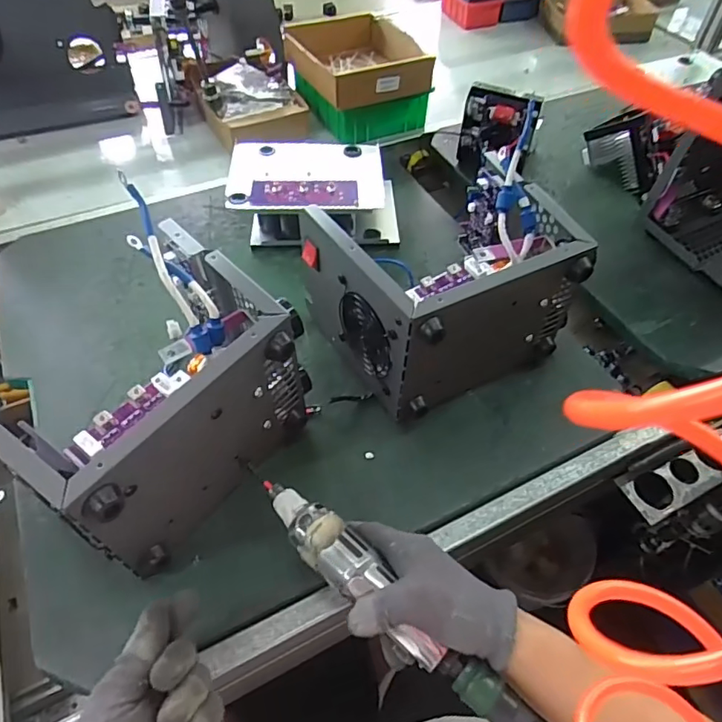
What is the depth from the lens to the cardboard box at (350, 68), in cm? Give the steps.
Edges: (300, 77), (433, 55)
Physical size parallel to the image plane ≈ 22.1 cm
Size in pixels = √((433 - 300)² + (77 - 55)²) = 135 px
Focal length ≈ 530 px
Depth = focal length × physical size / size in pixels = 530 × 22.1 / 135 = 86.8 cm
